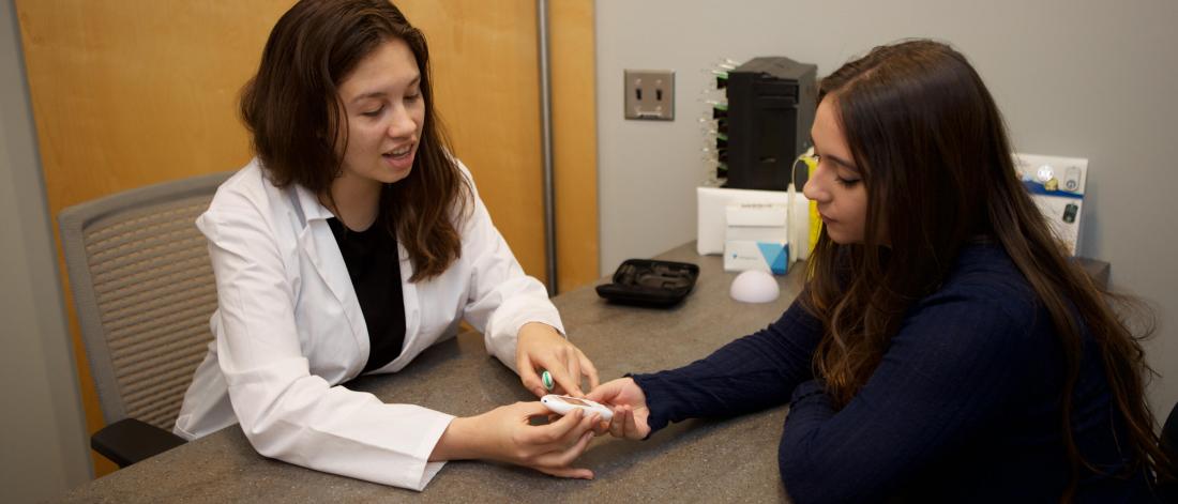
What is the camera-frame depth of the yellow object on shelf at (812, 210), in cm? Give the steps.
Edge pixels: (804, 153), (811, 255)
True size across the view ≈ 21.0 cm
Size in pixels = √((811 - 804)² + (255 - 153)²) = 102 px
Focal length ≈ 890 px
Depth = focal length × true size / size in pixels = 890 × 21.0 / 102 = 183.2 cm
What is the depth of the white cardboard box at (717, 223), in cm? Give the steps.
Edge pixels: (696, 221), (806, 224)
True size across the view ≈ 24.3 cm
Size in pixels = √((806 - 696)² + (224 - 221)²) = 110 px
Depth = focal length × true size / size in pixels = 890 × 24.3 / 110 = 196.6 cm
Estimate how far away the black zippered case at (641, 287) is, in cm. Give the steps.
Edge pixels: (598, 285), (690, 294)
True size across the view ≈ 17.9 cm
Size in pixels = √((690 - 598)² + (294 - 285)²) = 92 px
Depth = focal length × true size / size in pixels = 890 × 17.9 / 92 = 173.2 cm
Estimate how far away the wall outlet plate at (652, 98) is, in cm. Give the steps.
Edge pixels: (623, 95), (675, 95)
True size across the view ≈ 14.0 cm
Size in pixels = 675 - 623 = 52 px
Depth = focal length × true size / size in pixels = 890 × 14.0 / 52 = 239.6 cm
